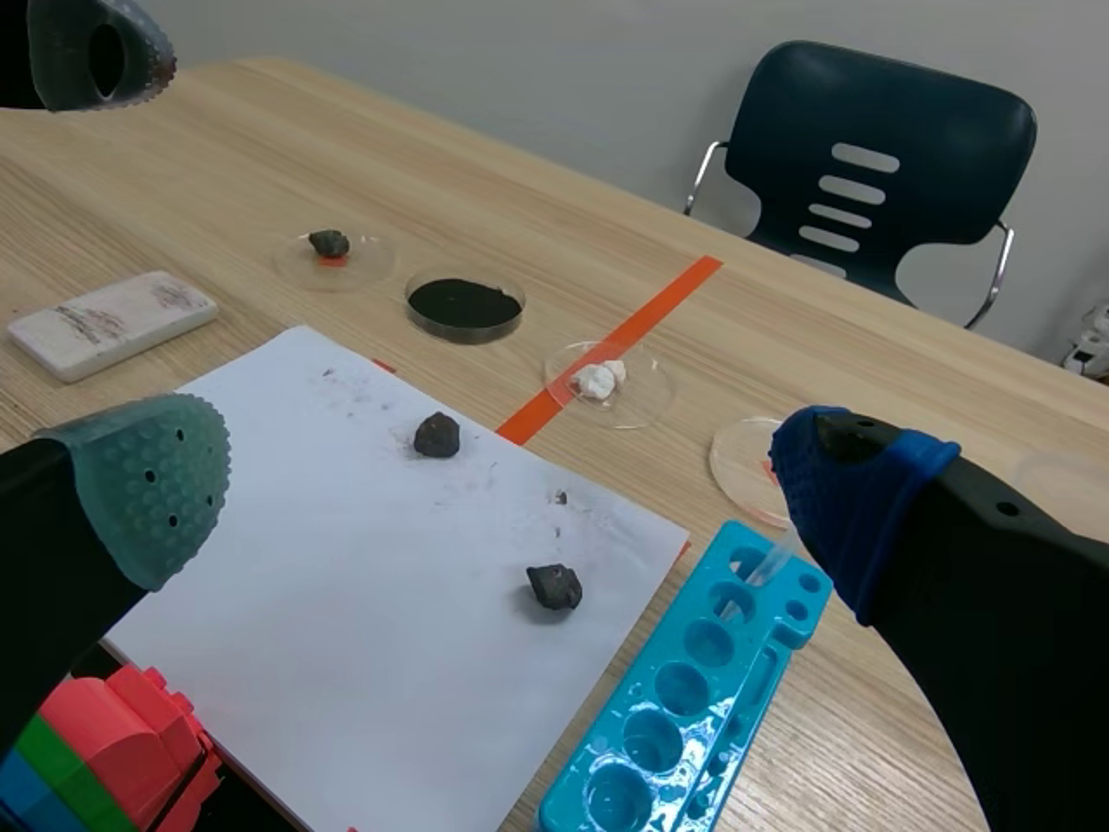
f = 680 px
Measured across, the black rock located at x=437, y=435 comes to 1.0 inches.
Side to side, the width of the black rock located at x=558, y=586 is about 0.9 inches.
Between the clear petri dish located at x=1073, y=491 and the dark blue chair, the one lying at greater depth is the dark blue chair.
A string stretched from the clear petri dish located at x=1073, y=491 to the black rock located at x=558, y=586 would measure 14.8 inches.
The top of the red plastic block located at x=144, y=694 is 1.6 inches above the table.
